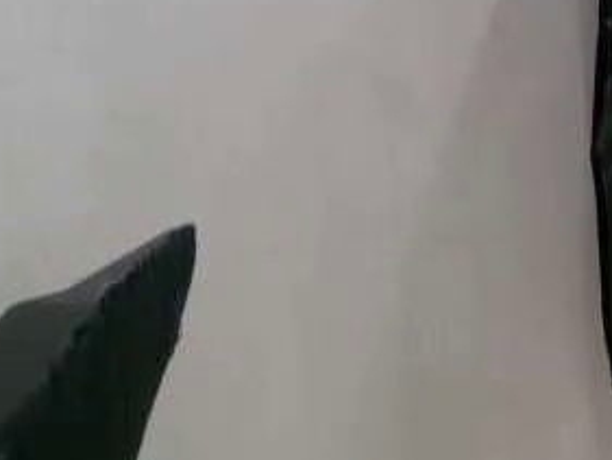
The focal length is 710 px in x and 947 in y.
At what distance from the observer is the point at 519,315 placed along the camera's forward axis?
1.593 ft

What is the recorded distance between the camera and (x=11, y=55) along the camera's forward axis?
1.588ft

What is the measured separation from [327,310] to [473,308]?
0.341ft

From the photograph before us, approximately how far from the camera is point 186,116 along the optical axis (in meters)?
0.480

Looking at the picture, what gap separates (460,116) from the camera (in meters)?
0.456

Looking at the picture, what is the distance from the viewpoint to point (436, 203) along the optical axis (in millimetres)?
473

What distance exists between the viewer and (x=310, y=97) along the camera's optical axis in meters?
0.466

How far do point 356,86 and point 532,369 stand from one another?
0.201 m

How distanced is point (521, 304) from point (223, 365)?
218 mm

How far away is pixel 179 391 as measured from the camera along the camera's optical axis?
53.2cm

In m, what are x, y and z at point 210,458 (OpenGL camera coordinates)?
(-0.068, -0.130, -0.544)

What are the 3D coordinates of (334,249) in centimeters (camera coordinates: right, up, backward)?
(2.3, -1.1, -49.0)

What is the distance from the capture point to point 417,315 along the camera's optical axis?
0.495 meters

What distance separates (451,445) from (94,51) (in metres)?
0.322

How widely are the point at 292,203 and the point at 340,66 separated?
7.8 cm

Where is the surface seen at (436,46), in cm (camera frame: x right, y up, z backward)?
(8.7, 8.8, -44.7)

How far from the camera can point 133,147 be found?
49.0cm

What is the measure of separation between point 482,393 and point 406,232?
111 millimetres
